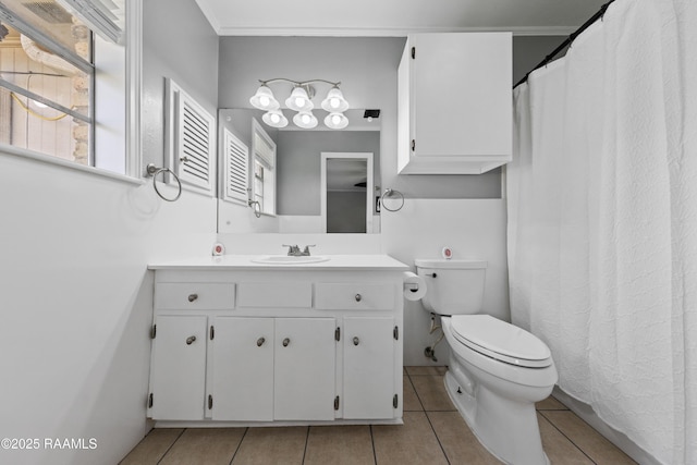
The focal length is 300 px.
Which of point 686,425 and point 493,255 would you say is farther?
point 493,255

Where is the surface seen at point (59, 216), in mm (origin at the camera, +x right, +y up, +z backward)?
(-939, 53, -973)

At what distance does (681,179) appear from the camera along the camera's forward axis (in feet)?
3.32

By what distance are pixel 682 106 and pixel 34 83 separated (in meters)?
2.21

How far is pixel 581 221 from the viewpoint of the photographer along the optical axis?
1.47 metres

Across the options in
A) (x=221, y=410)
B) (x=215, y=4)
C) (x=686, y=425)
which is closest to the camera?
(x=686, y=425)

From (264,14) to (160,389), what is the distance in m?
2.27

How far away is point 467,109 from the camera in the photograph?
1.68m

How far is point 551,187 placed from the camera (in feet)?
5.44

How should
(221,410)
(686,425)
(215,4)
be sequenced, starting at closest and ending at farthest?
(686,425) → (221,410) → (215,4)

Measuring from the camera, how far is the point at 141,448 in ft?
4.35

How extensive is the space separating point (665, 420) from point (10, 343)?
2.14 m

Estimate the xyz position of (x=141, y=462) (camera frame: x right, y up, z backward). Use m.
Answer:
(-0.87, -0.96, -1.25)

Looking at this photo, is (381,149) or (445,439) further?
(381,149)

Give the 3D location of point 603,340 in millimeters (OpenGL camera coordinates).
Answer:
(1112, -470, -1304)

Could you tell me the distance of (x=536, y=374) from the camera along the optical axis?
1.20m

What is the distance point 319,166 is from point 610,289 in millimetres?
1671

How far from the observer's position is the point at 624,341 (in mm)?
1198

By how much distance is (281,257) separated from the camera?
1.81 metres

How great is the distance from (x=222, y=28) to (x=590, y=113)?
7.52 ft

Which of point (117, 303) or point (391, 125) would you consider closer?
point (117, 303)

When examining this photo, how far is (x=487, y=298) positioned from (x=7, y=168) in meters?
2.40

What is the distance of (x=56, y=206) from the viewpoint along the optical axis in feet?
3.16
